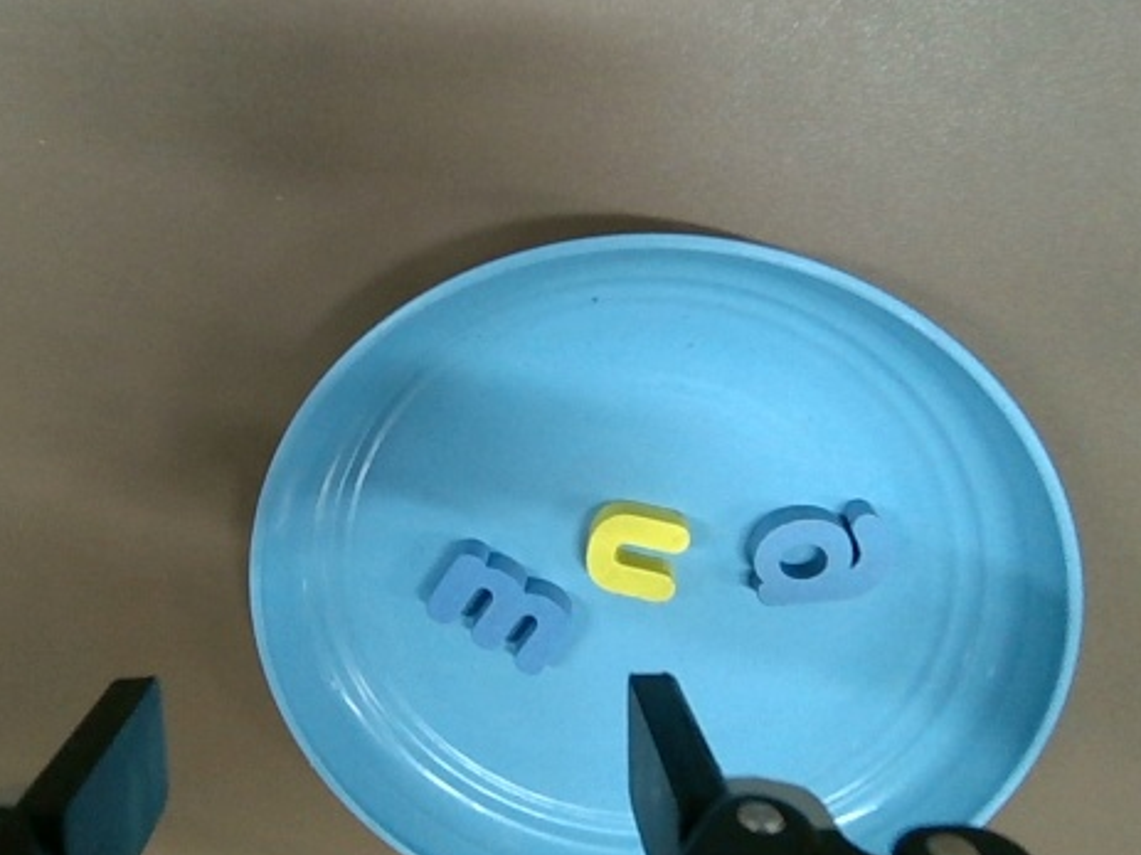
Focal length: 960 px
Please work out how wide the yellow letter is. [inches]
Around 0.9 in

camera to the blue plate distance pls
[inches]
Around 9.7 in

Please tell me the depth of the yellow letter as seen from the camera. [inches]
Around 9.6 in

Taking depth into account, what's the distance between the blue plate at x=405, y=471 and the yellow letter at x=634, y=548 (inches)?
Around 2.4 in

